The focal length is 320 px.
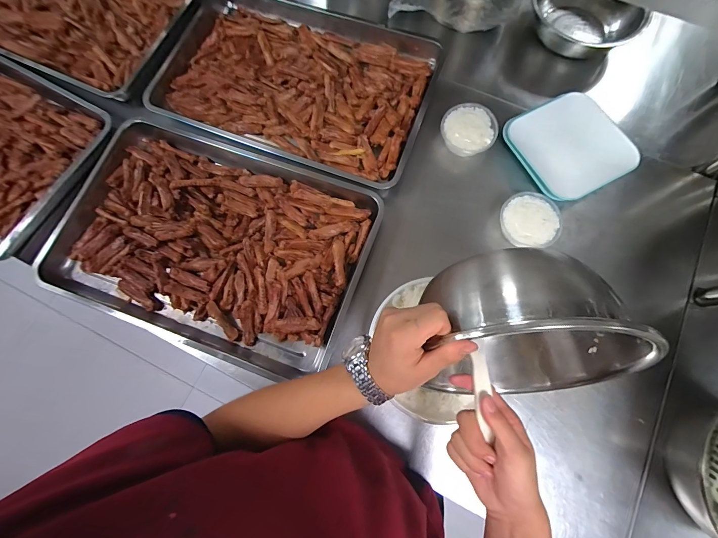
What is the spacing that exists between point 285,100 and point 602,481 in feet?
3.186

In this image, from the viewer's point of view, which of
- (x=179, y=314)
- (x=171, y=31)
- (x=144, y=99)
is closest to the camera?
(x=179, y=314)

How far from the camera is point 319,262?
2.078ft

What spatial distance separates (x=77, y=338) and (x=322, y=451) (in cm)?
106.5

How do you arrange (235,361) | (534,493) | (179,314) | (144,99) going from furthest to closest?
(144,99) > (179,314) > (235,361) > (534,493)

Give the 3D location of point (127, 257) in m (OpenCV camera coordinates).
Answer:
(-0.467, -0.024, 0.652)

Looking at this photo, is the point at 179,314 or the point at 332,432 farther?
the point at 179,314

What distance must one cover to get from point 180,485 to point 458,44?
1081 mm

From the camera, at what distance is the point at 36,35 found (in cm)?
98.3

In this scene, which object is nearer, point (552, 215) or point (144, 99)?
point (552, 215)

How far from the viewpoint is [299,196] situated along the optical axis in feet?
2.183

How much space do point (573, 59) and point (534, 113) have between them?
29.2 centimetres

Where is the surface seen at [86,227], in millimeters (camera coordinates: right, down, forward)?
(-594, -90, 707)

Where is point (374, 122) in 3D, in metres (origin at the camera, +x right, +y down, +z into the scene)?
(0.034, -0.321, 0.709)

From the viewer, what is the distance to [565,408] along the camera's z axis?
0.582 meters

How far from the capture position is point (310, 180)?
0.668 meters

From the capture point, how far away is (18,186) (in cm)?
73.7

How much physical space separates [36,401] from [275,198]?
3.703ft

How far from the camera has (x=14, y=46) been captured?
1011 millimetres

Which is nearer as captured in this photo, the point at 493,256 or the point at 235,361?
the point at 493,256

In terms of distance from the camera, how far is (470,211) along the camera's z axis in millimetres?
707

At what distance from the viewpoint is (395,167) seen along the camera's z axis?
0.686 meters

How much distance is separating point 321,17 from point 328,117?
31.1cm
